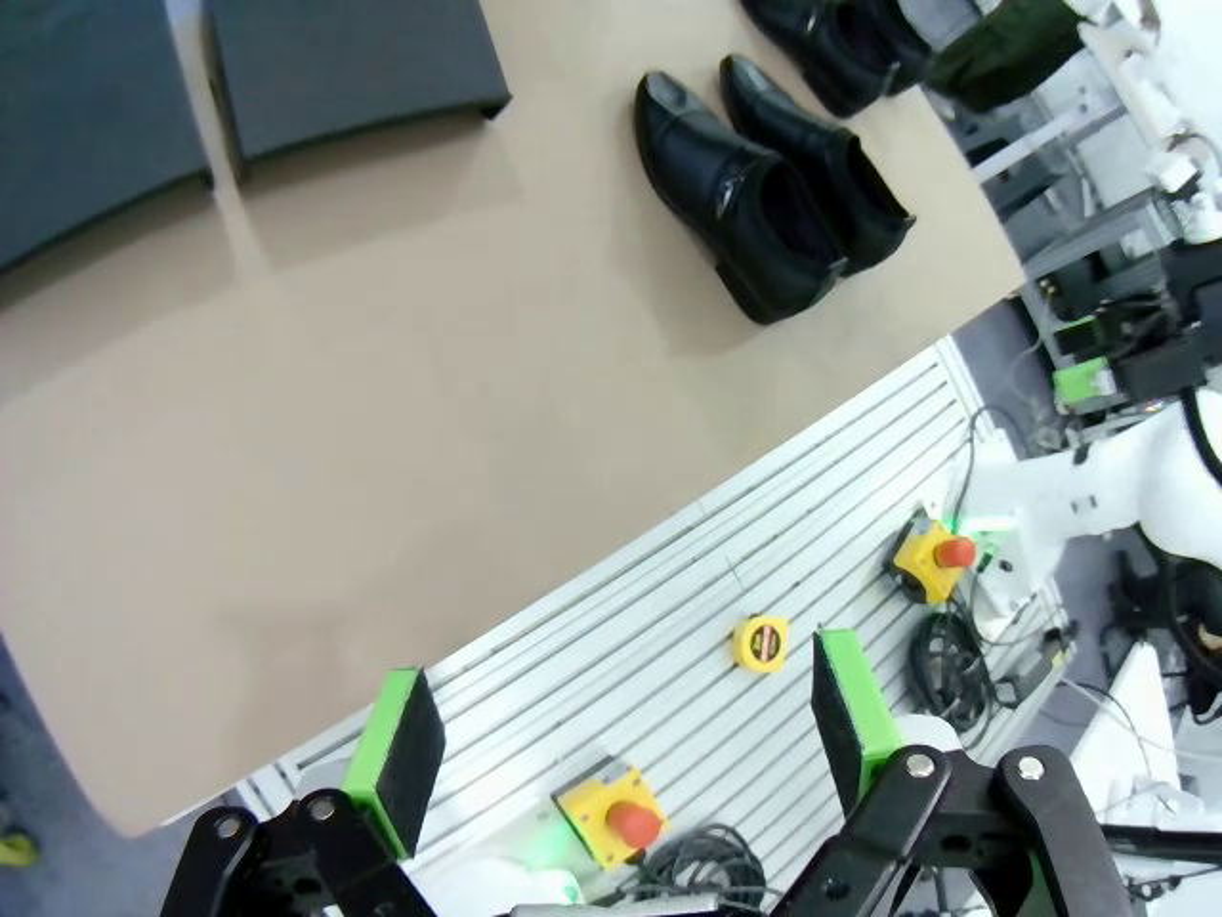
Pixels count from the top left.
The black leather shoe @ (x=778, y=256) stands 8.7 centimeters high.
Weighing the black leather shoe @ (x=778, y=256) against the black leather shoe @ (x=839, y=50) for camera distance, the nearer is the black leather shoe @ (x=778, y=256).
